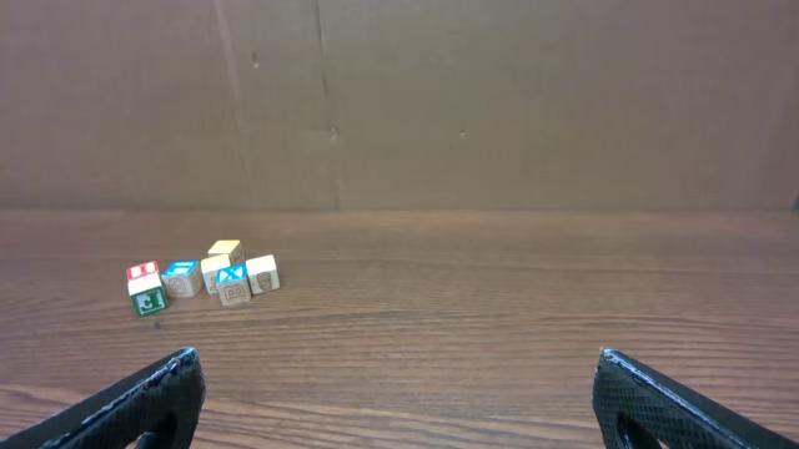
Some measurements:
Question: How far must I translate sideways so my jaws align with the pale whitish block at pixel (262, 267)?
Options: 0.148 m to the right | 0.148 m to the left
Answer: 0.148 m to the left

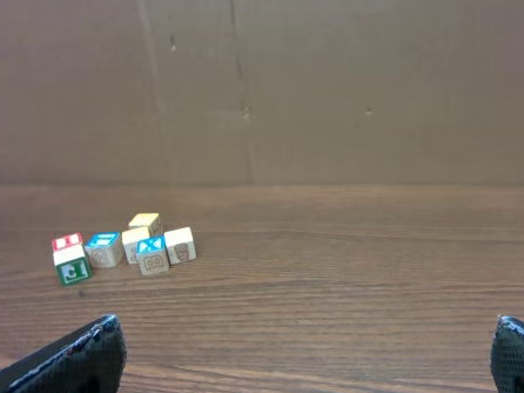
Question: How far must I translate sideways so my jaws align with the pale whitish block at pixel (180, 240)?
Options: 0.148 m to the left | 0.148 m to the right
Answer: 0.148 m to the left

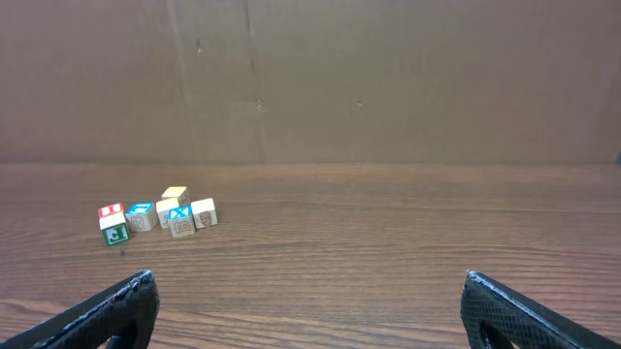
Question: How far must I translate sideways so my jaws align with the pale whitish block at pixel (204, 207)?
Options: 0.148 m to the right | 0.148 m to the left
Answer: 0.148 m to the left

